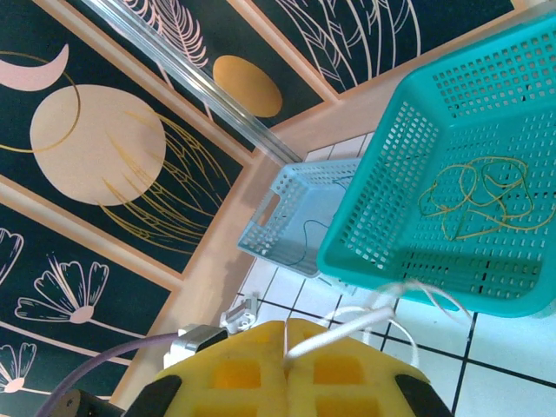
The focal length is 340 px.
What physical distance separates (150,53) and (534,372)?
84.3 centimetres

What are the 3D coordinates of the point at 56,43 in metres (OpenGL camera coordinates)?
(-0.434, 0.332, -0.667)

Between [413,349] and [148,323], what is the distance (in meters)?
0.561

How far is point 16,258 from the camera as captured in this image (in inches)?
24.20

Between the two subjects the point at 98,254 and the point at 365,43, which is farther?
the point at 98,254

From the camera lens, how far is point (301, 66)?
65.1cm

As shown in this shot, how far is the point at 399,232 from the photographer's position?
0.488 m

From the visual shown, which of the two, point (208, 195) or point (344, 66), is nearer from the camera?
point (344, 66)

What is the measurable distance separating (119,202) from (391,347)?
588 millimetres

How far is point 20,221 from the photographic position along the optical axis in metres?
0.621

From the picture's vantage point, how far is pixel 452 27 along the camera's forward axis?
0.466 meters

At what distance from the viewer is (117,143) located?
0.721m

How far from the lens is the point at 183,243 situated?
786 mm

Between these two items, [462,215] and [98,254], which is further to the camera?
[98,254]

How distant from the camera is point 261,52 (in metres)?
0.664

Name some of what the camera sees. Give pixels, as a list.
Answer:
- thin dark wire (305, 223)
- whitish cable (373, 317)

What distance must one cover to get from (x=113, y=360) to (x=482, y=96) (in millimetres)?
804

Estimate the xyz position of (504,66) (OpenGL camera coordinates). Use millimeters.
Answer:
(290, 186, -434)
